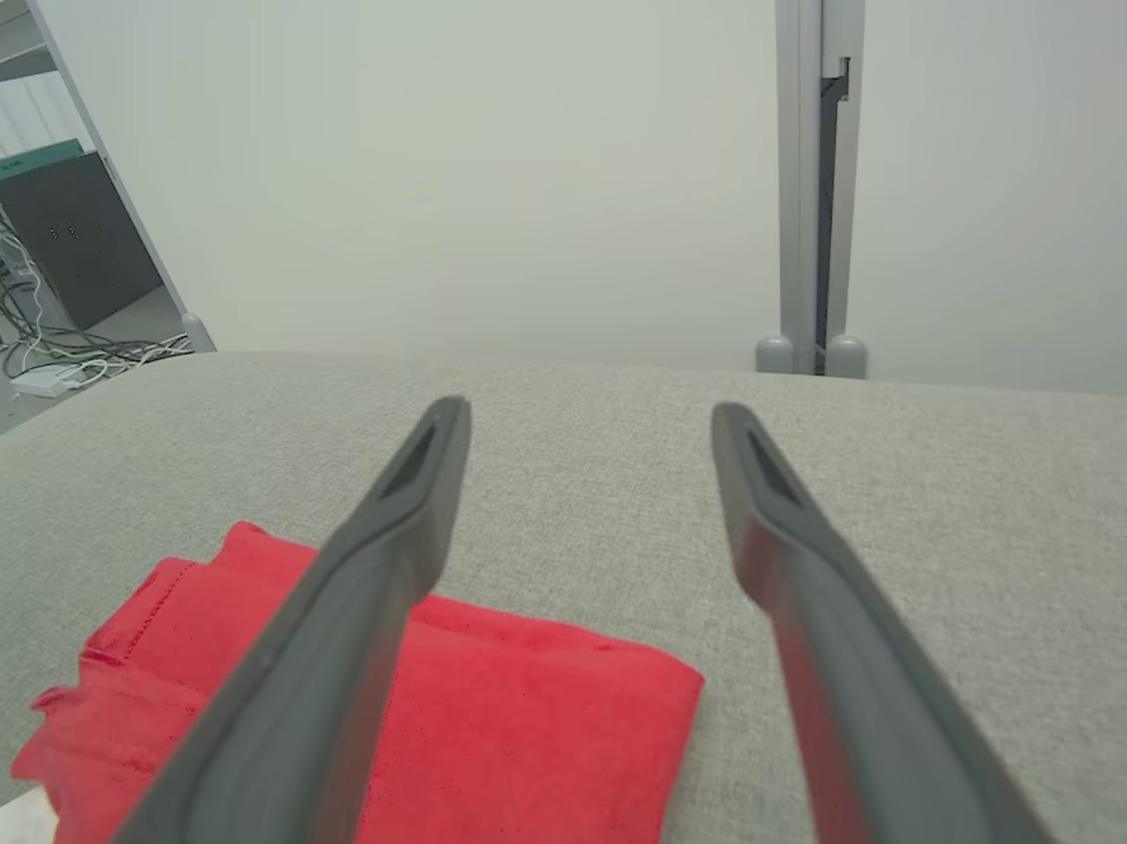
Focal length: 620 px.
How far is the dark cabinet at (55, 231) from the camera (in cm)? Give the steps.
Real size ≈ 46.0 cm
Edges: (25, 171), (99, 320)
Size in the image = sqrt((99 - 25)^2 + (320 - 171)^2) = 166 px
Depth = focal length * real size / size in the image = 620 * 46.0 / 166 = 171.8 cm
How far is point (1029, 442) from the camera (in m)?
0.281
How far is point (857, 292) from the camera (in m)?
0.609
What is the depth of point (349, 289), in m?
0.876
